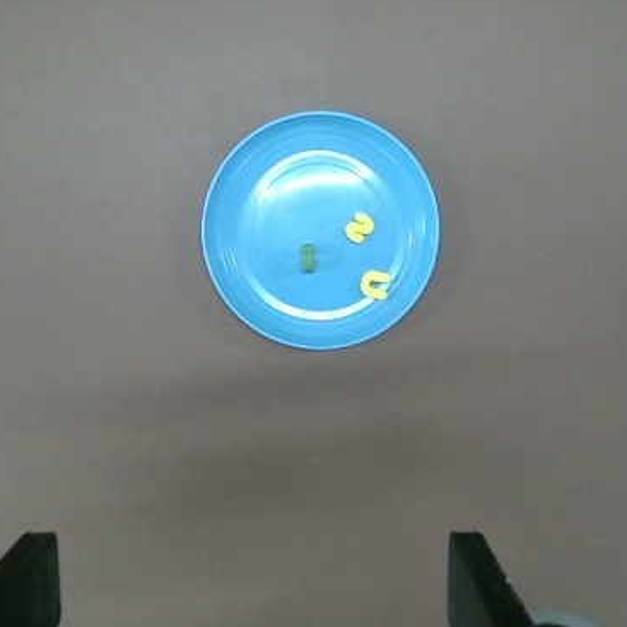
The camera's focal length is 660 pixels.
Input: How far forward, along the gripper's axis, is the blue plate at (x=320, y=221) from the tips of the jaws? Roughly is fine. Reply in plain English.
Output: To be level with the blue plate at (x=320, y=221), the gripper must still advance 0.42 metres.
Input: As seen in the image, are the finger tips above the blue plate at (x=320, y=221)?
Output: No.
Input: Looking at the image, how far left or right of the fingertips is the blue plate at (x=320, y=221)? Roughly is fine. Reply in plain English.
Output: The left-right offset of the blue plate at (x=320, y=221) with respect to the end effector is 0.03 metres to the right.
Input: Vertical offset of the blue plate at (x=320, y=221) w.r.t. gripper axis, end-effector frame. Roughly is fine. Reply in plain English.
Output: Relative to where the jaws point in the wrist view, the blue plate at (x=320, y=221) is 0.09 metres up.
